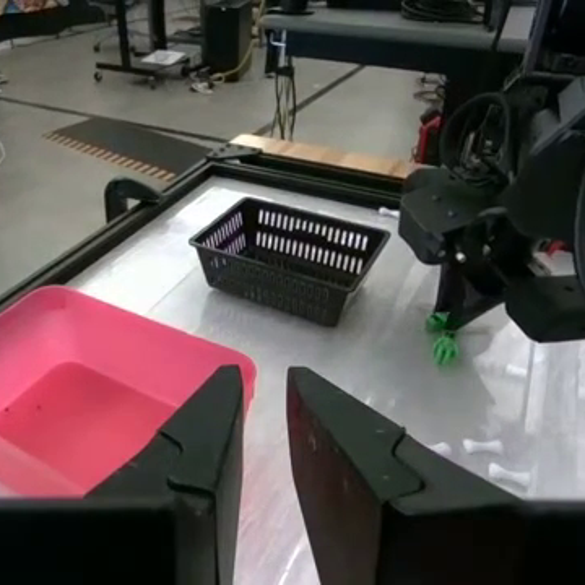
Operator: What's the black bin at 312,262's width (m)?
Robot: 0.156 m
Operator: How far from the camera would you say the pink bin at 52,392 is (m)?
Robot: 0.395 m
Operator: How far into the scene is the black bin at 312,262, counting from the camera (m)?
Robot: 0.529 m
